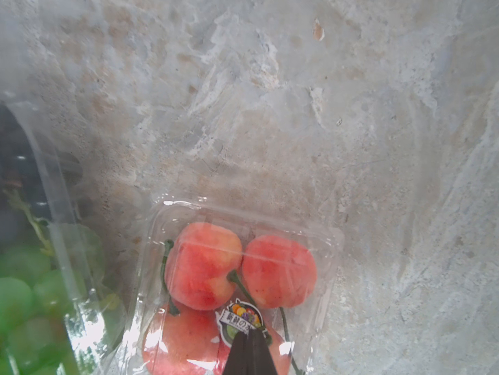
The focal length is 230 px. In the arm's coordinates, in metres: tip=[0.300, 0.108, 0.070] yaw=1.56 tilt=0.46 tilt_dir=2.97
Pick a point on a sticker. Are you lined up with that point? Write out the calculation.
Sticker: pixel (241, 317)
Spot straight below the gripper: (245, 316)
Gap right in the image ≈ -0.002 m
Gap up in the image ≈ 0.000 m
Image right, in the arm's axes = (cos(yaw), sin(yaw)) = (cos(1.56), sin(1.56)) = (0.011, 1.000)
Image up, in the arm's axes = (-sin(yaw), cos(yaw)) = (-1.000, 0.011)
Move = gap right × image right + gap up × image up = -0.002 × (0.011, 1.000) + 0.000 × (-1.000, 0.011) = (0.000, -0.002) m
Goal = tip + move = (0.300, 0.108) + (0.000, -0.002) = (0.300, 0.106) m
Length of the move = √(0.000² + (-0.002)²) = 0.002 m
Lined up (within 0.02 m)? 0.002 < 0.02, so yes
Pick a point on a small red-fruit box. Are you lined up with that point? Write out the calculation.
Small red-fruit box: pixel (206, 265)
Spot straight below the gripper: (245, 316)
Gap right in the image ≈ -0.019 m
Gap up in the image ≈ 0.023 m
Image right, in the arm's axes = (cos(yaw), sin(yaw)) = (cos(1.56), sin(1.56)) = (0.011, 1.000)
Image up, in the arm's axes = (-sin(yaw), cos(yaw)) = (-1.000, 0.011)
Move = gap right × image right + gap up × image up = -0.019 × (0.011, 1.000) + 0.023 × (-1.000, 0.011) = (-0.023, -0.019) m
Goal = tip + move = (0.300, 0.108) + (-0.023, -0.019) = (0.277, 0.089) m
Length of the move = √((-0.023)² + (-0.019)²) = 0.030 m
Lined up (within 0.02 m)? 0.030 ≥ 0.02, so no
